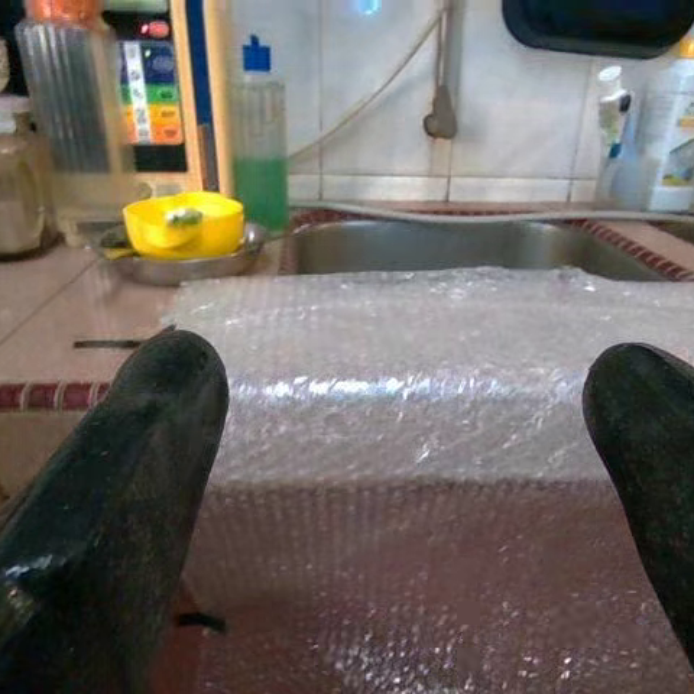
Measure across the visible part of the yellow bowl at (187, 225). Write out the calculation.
Real span ≈ 9.7 cm
Edge pixels: (128, 232), (241, 220)
Span in the image = √((241 − 128)² + (232 − 220)²) = 114 px
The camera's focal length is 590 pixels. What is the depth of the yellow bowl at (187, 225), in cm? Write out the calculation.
Distance = focal length × real span ÷ span in the image = 590 × 9.7 ÷ 114 = 50.2 cm
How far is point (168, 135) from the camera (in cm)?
63.0
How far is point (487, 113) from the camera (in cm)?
82.2
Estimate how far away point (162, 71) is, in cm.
60.3
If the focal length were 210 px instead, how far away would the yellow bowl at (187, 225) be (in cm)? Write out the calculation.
Distance = focal length × real span ÷ span in the image = 210 × 9.7 ÷ 114 = 17.9 cm
